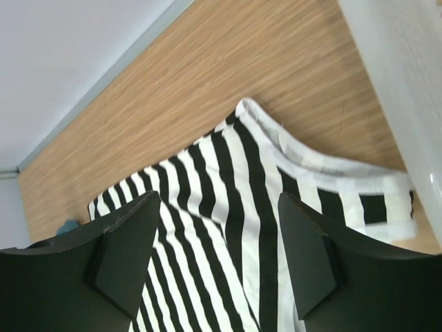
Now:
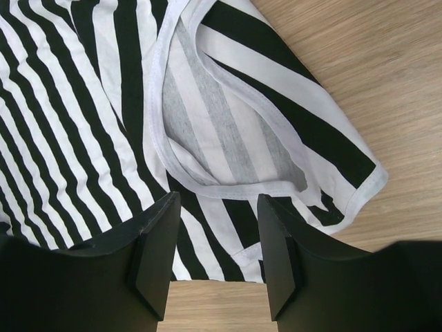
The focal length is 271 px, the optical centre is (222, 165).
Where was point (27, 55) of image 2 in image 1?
[175, 230]
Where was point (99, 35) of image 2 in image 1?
[244, 251]
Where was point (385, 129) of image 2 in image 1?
out of view
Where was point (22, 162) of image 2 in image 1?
[156, 301]
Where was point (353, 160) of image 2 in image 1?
out of view
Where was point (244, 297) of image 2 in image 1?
out of view
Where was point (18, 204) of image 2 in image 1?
[147, 330]
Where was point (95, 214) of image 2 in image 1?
out of view
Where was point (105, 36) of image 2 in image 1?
[250, 253]
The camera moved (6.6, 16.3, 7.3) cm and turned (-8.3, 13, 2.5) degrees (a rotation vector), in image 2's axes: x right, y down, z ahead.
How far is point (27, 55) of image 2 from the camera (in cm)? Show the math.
Same point in image 1: (175, 230)
Lens distortion: small
Without the rotation = (175, 230) rotated by (8.3, -13, -2.5) degrees = (112, 196)
Disparity in y = 196 - 55 = 141 px
Pixels from centre = 196 - 165 = 31 px
Depth = (focal length * move down - pixels from centre * move ahead) / disparity = (271 * 16.3 - 31 * 7.3) / 141 = (4417.3 - 226.3) / 141 = 4191 / 141 = 29.7 cm
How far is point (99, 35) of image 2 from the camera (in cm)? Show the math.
Same point in image 1: (244, 251)
Lens distortion: small
Without the rotation = (244, 251) rotated by (8.3, -13, -2.5) degrees = (185, 210)
Disparity in y = 210 - 35 = 175 px
Pixels from centre = 210 - 165 = 45 px
Depth = (focal length * move down - pixels from centre * move ahead) / disparity = (271 * 16.3 - 45 * 7.3) / 175 = (4417.3 - 328.5) / 175 = 4088.8 / 175 = 23.4 cm
